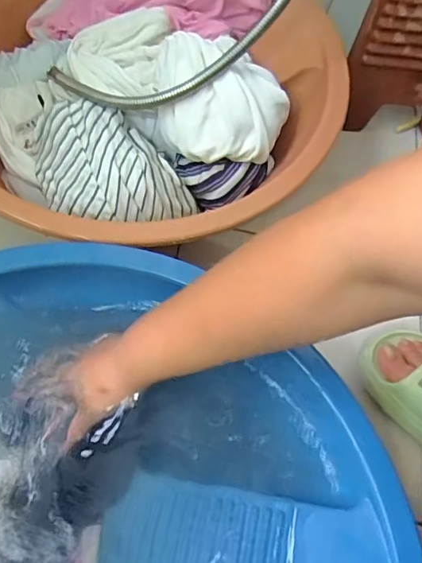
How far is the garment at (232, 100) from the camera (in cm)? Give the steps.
Endpoints: (156, 114), (289, 114)
Real span ~ 14.3 cm
Span in the image = 289 - 156 = 133 px
Focal length ~ 500 px
Distance = focal length * real span / span in the image = 500 * 14.3 / 133 = 53.8 cm
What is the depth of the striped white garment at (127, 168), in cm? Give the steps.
Endpoints: (40, 188), (188, 189)
Real span ~ 16.3 cm
Span in the image = sqrt((188 - 40)**2 + (189 - 188)**2) = 148 px
Distance = focal length * real span / span in the image = 500 * 16.3 / 148 = 55.1 cm
